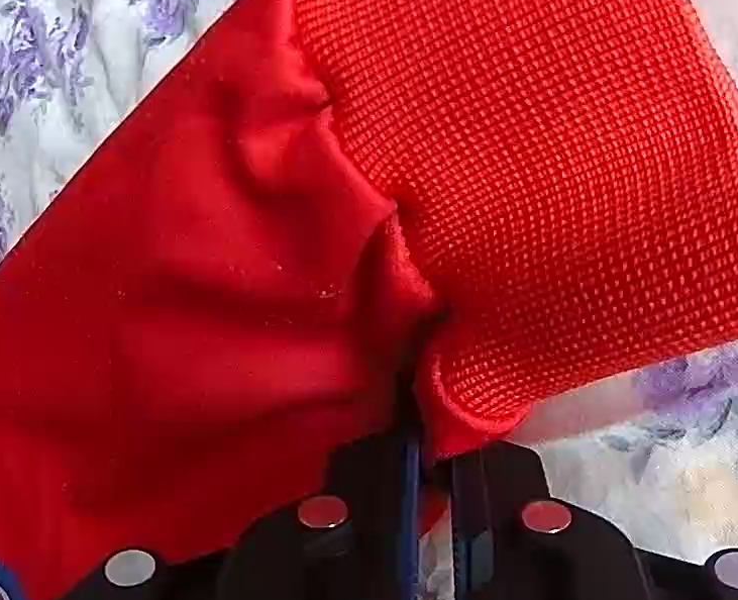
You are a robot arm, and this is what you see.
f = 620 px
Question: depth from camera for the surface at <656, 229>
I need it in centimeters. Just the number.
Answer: 6.7

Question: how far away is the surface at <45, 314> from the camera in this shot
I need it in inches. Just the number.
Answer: 5.2

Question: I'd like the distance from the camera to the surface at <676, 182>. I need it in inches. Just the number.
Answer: 2.6

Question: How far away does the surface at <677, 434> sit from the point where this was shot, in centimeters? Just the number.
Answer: 8.8

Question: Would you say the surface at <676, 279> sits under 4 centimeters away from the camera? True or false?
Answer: False

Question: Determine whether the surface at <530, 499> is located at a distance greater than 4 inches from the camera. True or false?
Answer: False

